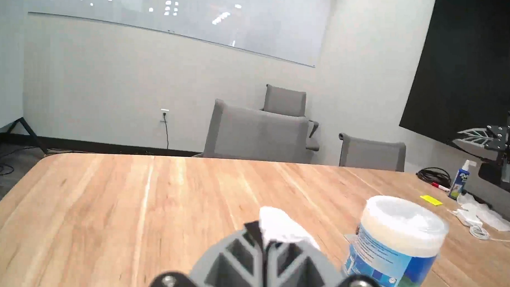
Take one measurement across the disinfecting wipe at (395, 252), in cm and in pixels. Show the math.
Actual size ≈ 9.6 cm
Edge pixels: (358, 231), (428, 271)
Apparent size = √((428 − 358)² + (271 − 231)²) = 81 px
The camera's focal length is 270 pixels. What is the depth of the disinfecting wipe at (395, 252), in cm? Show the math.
Depth = focal length × actual size / apparent size = 270 × 9.6 / 81 = 32.0 cm
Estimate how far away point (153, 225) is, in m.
0.542
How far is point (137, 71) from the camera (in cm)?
239.3
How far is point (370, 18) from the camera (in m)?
2.136
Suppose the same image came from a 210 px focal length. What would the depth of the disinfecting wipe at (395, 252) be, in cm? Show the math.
Depth = focal length × actual size / apparent size = 210 × 9.6 / 81 = 24.9 cm
